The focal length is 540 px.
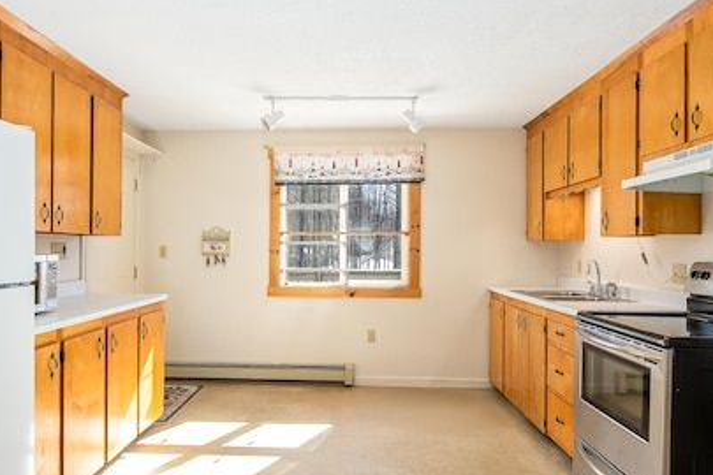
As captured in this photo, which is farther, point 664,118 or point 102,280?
point 102,280

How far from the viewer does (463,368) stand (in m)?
4.80

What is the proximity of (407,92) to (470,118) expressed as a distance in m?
0.97

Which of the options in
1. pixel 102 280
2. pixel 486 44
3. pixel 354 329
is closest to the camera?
pixel 486 44

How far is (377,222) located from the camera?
5.01 meters

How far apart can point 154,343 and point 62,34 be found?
73.9 inches

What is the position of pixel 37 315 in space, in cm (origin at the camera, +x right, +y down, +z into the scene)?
(-152, 38, 249)

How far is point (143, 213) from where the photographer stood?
4.88m

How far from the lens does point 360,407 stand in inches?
163

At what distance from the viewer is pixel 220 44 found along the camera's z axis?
2.86 metres

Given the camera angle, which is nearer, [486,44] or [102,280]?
[486,44]

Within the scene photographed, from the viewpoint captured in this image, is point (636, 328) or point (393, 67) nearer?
point (636, 328)

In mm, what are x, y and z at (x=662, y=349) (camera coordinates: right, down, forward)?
(1186, 438, 2163)

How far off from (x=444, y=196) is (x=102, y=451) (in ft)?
11.0

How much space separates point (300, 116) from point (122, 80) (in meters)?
1.42

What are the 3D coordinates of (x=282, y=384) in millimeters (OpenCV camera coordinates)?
(-662, 1305, 4719)

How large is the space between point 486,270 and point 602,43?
231cm

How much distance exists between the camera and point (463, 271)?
4.87 meters

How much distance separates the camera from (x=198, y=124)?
4.64 metres

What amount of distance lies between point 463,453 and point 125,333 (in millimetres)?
2110

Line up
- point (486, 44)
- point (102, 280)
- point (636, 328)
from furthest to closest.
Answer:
point (102, 280), point (486, 44), point (636, 328)

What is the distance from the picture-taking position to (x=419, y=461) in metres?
3.09

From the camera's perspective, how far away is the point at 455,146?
490 centimetres
